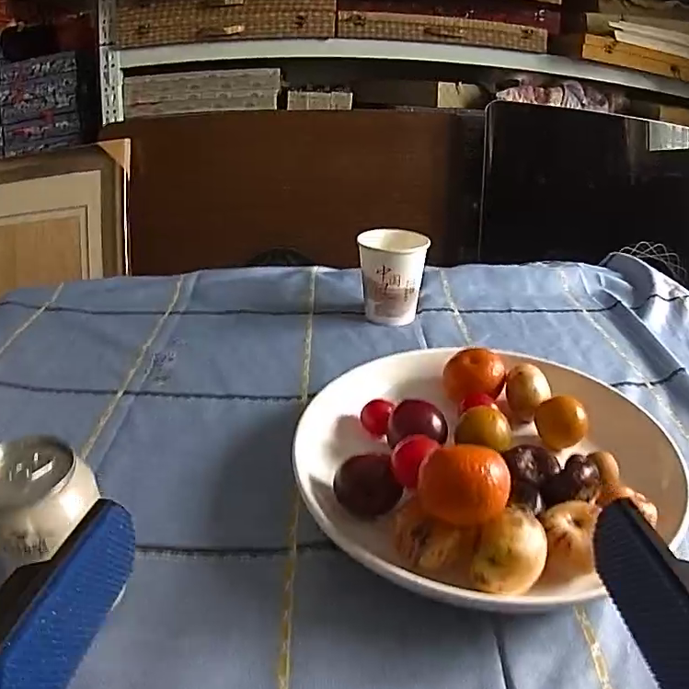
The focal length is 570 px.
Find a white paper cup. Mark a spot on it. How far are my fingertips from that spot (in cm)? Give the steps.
Where the fingertips would meet: pixel (361, 496), depth ≈ 13.1 cm
White paper cup: pixel (394, 255), depth ≈ 53.7 cm
Ahead = object depth - fingertip depth = 53.7 - 13.1 = 40.6 cm
Right of the fingertips ≈ 3.0 cm
Down from the fingertips ≈ -12.4 cm
Distance = √(ahead² + right² + down²) = √(40.6² + 3.0² + (-12.4)²) = 42.6 cm
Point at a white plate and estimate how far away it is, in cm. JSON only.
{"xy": [327, 433], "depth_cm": 37.3}
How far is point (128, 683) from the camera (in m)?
0.222
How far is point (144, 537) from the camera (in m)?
0.310
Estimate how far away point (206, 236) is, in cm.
133.0
